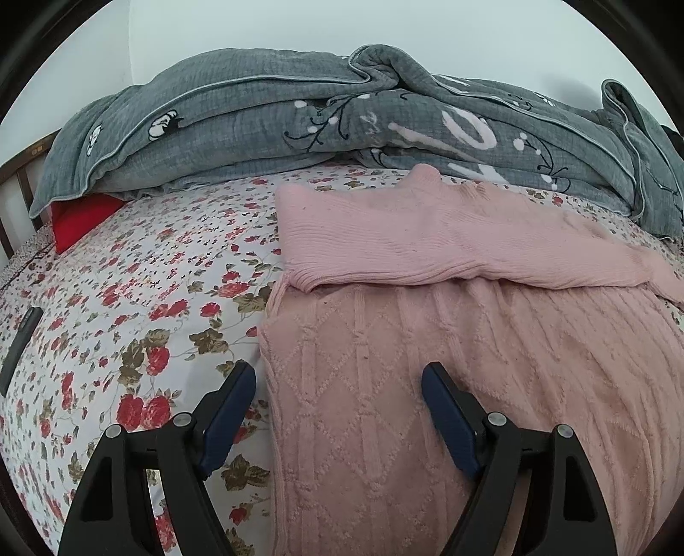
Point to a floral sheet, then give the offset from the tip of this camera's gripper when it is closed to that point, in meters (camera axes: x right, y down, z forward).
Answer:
[128, 308], offset (-0.175, -0.026, 0.038)

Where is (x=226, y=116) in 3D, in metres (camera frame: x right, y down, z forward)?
(-0.180, -0.293, 0.325)

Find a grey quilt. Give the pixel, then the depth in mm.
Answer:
(299, 115), 335 mm

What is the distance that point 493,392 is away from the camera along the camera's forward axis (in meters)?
0.094

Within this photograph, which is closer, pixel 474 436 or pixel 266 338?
pixel 474 436

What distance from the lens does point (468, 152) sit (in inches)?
12.85

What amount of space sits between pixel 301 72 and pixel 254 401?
47.5 centimetres

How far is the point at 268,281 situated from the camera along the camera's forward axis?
181 millimetres

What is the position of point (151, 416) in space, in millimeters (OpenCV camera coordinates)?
(-96, 61, 100)

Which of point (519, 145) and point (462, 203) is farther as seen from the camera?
point (519, 145)

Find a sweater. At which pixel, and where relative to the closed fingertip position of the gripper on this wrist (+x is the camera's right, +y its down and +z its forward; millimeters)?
(449, 342), offset (54, -13, -12)

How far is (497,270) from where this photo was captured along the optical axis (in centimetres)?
14.1

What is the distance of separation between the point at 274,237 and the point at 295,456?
19.0 cm

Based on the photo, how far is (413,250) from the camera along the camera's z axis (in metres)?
0.164

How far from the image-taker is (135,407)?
0.103 m

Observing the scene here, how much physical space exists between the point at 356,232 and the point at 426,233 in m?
0.052

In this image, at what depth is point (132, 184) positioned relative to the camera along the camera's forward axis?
413 millimetres

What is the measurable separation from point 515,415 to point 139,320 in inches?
9.26

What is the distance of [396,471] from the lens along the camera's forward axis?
0.082 meters

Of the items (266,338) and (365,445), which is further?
(266,338)
